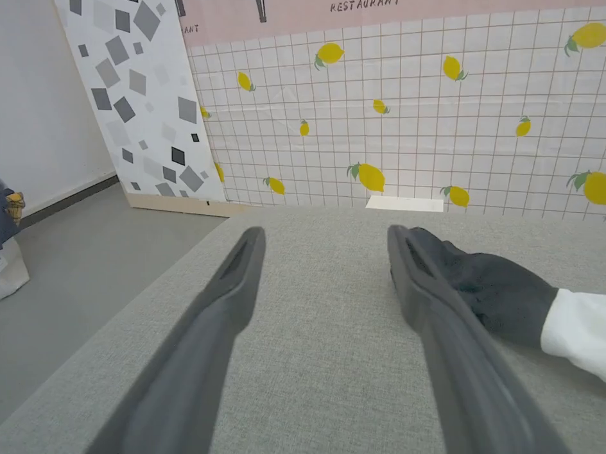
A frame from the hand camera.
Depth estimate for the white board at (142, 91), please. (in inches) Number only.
45.1
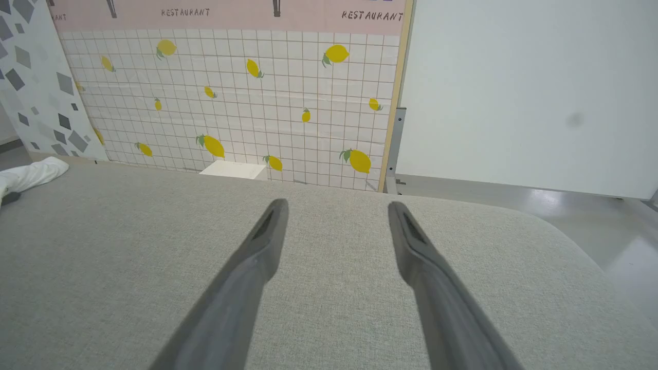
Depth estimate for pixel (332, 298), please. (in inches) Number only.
10.4
